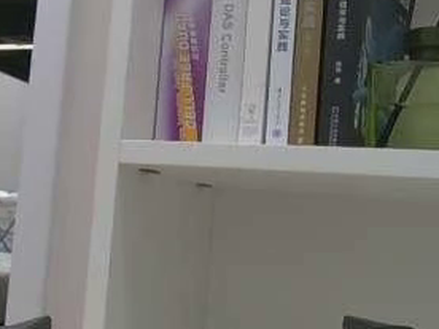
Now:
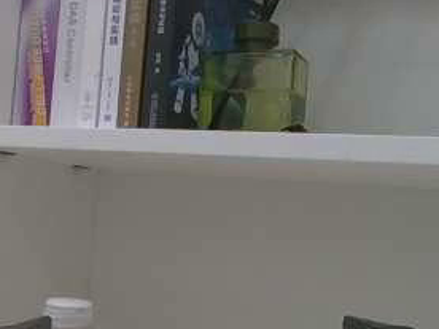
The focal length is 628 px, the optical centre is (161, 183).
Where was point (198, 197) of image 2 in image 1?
[330, 219]
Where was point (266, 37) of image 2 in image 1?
out of view
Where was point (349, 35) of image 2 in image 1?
out of view
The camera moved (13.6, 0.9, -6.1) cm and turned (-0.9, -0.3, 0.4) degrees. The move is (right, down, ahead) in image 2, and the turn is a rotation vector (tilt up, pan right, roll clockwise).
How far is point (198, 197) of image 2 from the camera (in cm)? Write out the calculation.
Match in image 1: (330, 219)
Lens distortion: small
Without the rotation = (330, 219) rotated by (0.9, 0.3, -0.4) degrees = (334, 208)
Shift in x = 334 - 198 = 136 px
Pixels from centre = 334 - 161 = 173 px
Depth = (focal length * move right - pixels from centre * move ahead) / shift = (628 * 13.6 - 173 * (-6.1)) / 136 = (8540.8 - (-1055.3)) / 136 = 9596.1 / 136 = 70.6 cm
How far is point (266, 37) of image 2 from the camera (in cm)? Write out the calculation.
Match in image 1: out of view, so can't triangulate
Estimated depth ≈ 55.5 cm
